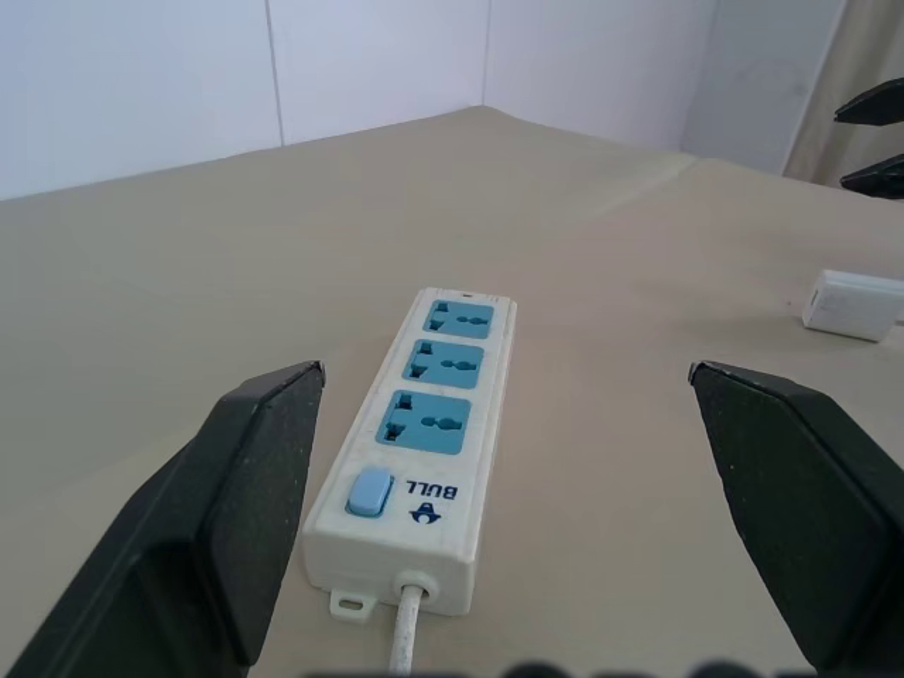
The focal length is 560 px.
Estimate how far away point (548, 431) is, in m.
0.267
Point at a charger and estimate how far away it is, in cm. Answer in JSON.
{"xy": [853, 304], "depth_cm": 33.8}
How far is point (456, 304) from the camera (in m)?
0.286
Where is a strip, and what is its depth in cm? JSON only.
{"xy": [420, 451], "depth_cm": 19.6}
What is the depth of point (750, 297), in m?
0.393
